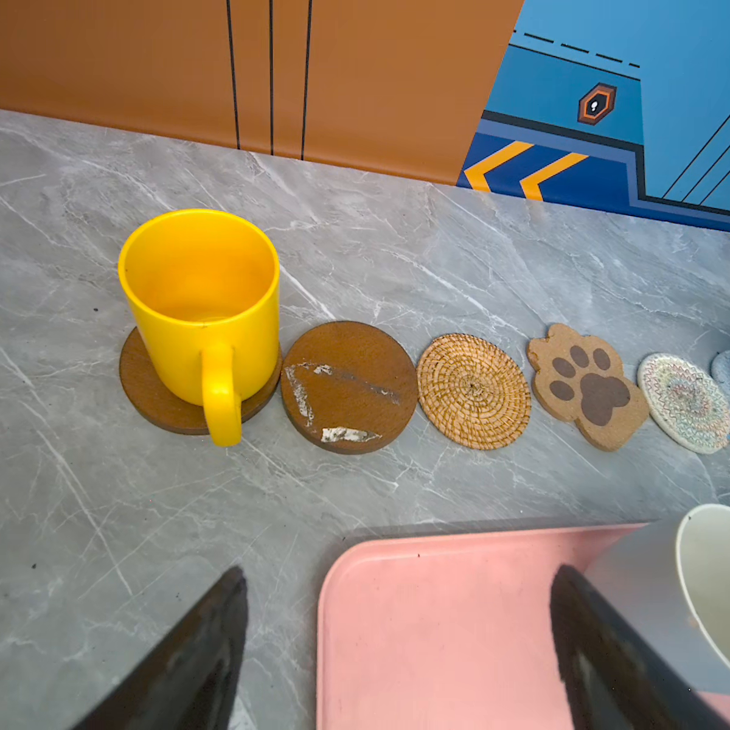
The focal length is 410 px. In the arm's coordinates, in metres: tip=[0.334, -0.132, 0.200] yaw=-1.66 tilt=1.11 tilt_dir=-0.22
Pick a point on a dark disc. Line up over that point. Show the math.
Dark disc: at (149, 391)
Spot straight below the gripper: (316, 642)
Offset right in the picture ≈ -0.128 m
Offset up in the picture ≈ 0.134 m
Picture right, in the arm's axes = (cos(yaw), sin(yaw)) = (cos(-1.66), sin(-1.66)) = (-0.089, -0.996)
Picture up, in the arm's axes = (-sin(yaw), cos(yaw)) = (0.996, -0.089)
Move = offset right · picture right + offset up · picture up = -0.128 · (-0.089, -0.996) + 0.134 · (0.996, -0.089) = (0.145, 0.116) m
New position = tip + move = (0.334, -0.132) + (0.145, 0.116) = (0.479, -0.016) m
Length of the move = √(0.145² + 0.116²) = 0.186 m
Lined up before moving (within 0.02 m)? 0.186 ≥ 0.02, so no
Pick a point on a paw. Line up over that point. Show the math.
Paw: at (587, 387)
Spot straight below the gripper: (316, 642)
Offset right in the picture ≈ 0.233 m
Offset up in the picture ≈ 0.193 m
Picture right, in the arm's axes = (cos(yaw), sin(yaw)) = (cos(-1.66), sin(-1.66)) = (-0.089, -0.996)
Picture up, in the arm's axes = (-sin(yaw), cos(yaw)) = (0.996, -0.089)
Move = offset right · picture right + offset up · picture up = 0.233 · (-0.089, -0.996) + 0.193 · (0.996, -0.089) = (0.171, -0.249) m
New position = tip + move = (0.334, -0.132) + (0.171, -0.249) = (0.505, -0.381) m
Length of the move = √(0.171² + (-0.249)²) = 0.302 m
Lined up before moving (within 0.02 m)? 0.302 ≥ 0.02, so no
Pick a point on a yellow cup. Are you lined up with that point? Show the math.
Yellow cup: at (202, 303)
Spot straight below the gripper: (316, 642)
Offset right in the picture ≈ -0.105 m
Offset up in the picture ≈ 0.186 m
Picture right, in the arm's axes = (cos(yaw), sin(yaw)) = (cos(-1.66), sin(-1.66)) = (-0.089, -0.996)
Picture up, in the arm's axes = (-sin(yaw), cos(yaw)) = (0.996, -0.089)
Move = offset right · picture right + offset up · picture up = -0.105 · (-0.089, -0.996) + 0.186 · (0.996, -0.089) = (0.195, 0.088) m
New position = tip + move = (0.334, -0.132) + (0.195, 0.088) = (0.529, -0.044) m
Length of the move = √(0.195² + 0.088²) = 0.214 m
Lined up (within 0.02 m)? 0.214 ≥ 0.02, so no
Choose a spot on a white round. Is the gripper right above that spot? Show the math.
White round: at (685, 403)
Spot straight below the gripper: (316, 642)
Offset right in the picture ≈ 0.346 m
Offset up in the picture ≈ 0.191 m
Picture right, in the arm's axes = (cos(yaw), sin(yaw)) = (cos(-1.66), sin(-1.66)) = (-0.089, -0.996)
Picture up, in the arm's axes = (-sin(yaw), cos(yaw)) = (0.996, -0.089)
Move = offset right · picture right + offset up · picture up = 0.346 · (-0.089, -0.996) + 0.191 · (0.996, -0.089) = (0.159, -0.362) m
New position = tip + move = (0.334, -0.132) + (0.159, -0.362) = (0.493, -0.494) m
Length of the move = √(0.159² + (-0.362)²) = 0.395 m
Lined up (within 0.02 m)? 0.395 ≥ 0.02, so no
